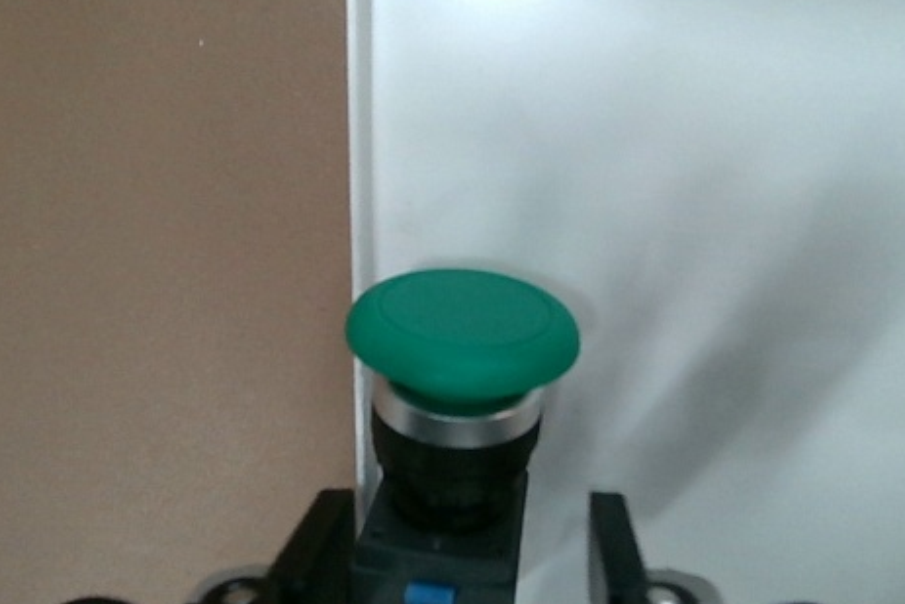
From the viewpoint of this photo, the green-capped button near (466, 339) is 5.9 in away.
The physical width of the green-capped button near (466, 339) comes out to 1.9 in.
